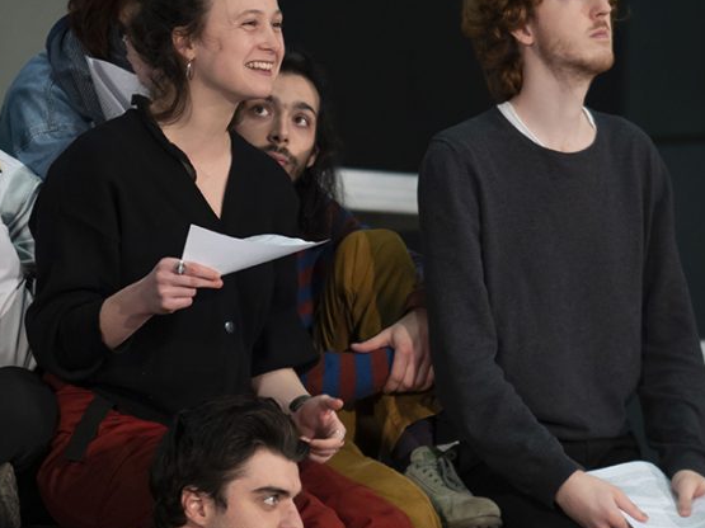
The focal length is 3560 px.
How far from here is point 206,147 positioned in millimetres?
5614

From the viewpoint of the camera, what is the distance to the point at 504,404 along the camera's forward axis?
18.3ft

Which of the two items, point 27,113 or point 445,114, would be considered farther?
point 445,114

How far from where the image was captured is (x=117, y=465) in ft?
16.9

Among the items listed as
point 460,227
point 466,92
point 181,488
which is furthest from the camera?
point 466,92

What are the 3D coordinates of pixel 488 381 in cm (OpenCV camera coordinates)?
(21, 18, 559)

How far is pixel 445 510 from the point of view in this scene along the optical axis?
564 cm

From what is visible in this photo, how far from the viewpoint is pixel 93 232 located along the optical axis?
17.5 feet

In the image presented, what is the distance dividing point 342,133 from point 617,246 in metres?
9.07

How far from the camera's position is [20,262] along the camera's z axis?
5.79 meters

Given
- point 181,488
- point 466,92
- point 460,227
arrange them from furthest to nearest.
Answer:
point 466,92 → point 460,227 → point 181,488

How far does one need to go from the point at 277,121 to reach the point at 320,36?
8578 mm

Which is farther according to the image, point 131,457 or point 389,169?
point 389,169

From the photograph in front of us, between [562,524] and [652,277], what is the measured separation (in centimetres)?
71

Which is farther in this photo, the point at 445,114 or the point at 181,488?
the point at 445,114

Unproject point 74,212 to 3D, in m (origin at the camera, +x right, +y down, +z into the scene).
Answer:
(-0.42, -0.08, 5.35)

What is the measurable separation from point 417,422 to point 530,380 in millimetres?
486

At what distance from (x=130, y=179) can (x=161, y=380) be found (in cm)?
31

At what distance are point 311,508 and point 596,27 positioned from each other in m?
1.23

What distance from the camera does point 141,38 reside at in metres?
5.78

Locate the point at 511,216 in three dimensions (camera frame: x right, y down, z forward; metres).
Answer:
(0.26, -0.08, 5.85)

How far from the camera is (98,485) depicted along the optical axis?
5169 millimetres

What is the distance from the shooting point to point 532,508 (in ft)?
18.4
